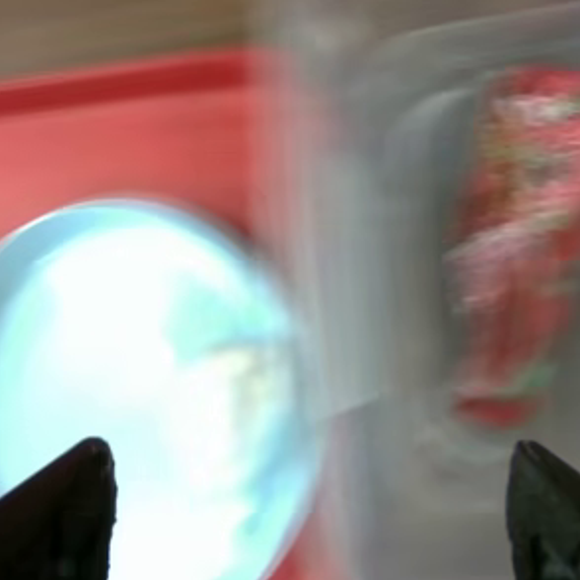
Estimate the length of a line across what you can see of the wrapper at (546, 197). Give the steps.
Real size ~ 13.9 cm
Opposite edges: (489, 426), (578, 71)
Size in pixels = sqrt((578 - 489)**2 + (426 - 71)**2) = 366 px
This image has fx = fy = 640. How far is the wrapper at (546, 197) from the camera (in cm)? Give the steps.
Depth = focal length * real size / size in pixels = 640 * 13.9 / 366 = 24.3 cm
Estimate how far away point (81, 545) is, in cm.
8.2
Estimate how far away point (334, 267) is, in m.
0.258
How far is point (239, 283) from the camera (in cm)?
27.2
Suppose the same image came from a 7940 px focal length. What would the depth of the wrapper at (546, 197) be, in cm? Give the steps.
Depth = focal length * real size / size in pixels = 7940 * 13.9 / 366 = 301.5 cm
